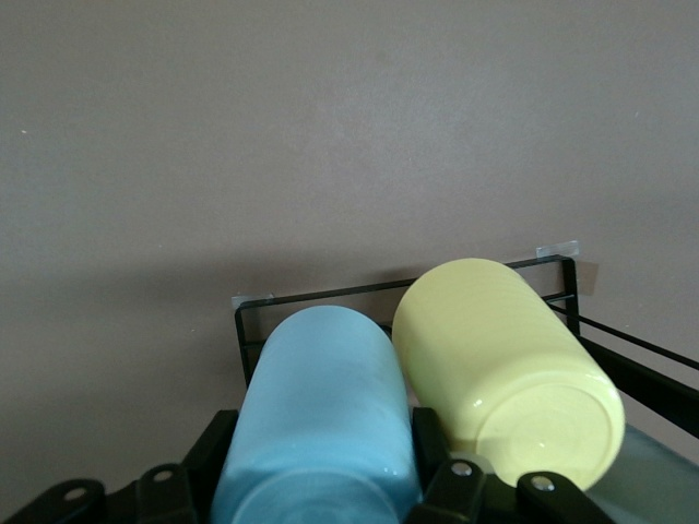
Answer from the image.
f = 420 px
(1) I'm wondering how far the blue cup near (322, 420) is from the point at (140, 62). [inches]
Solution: 9.7
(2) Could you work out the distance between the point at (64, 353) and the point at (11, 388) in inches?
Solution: 1.6
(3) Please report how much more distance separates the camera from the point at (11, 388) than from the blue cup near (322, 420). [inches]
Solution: 6.2
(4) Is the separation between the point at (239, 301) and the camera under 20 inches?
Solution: yes
